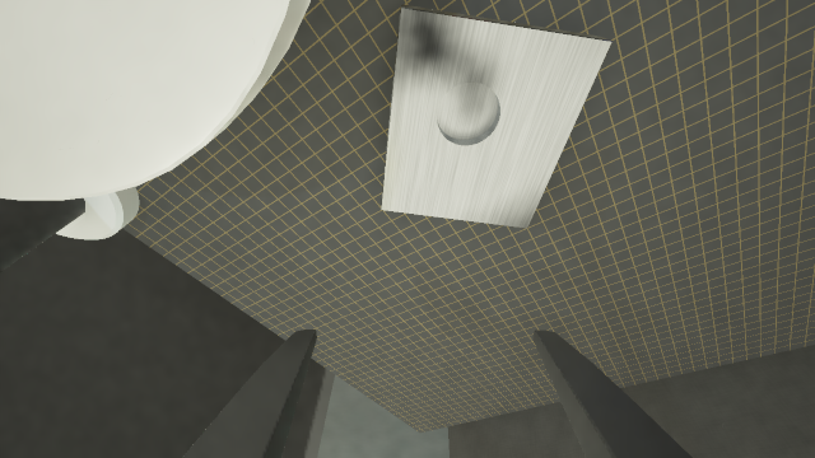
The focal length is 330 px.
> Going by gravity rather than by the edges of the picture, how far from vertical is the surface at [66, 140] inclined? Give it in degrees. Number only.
16
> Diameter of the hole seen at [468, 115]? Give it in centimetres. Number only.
4
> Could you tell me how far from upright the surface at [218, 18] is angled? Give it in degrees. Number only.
50
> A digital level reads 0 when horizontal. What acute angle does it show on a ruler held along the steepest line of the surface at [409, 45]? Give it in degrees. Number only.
0
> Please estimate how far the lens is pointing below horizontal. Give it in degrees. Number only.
52
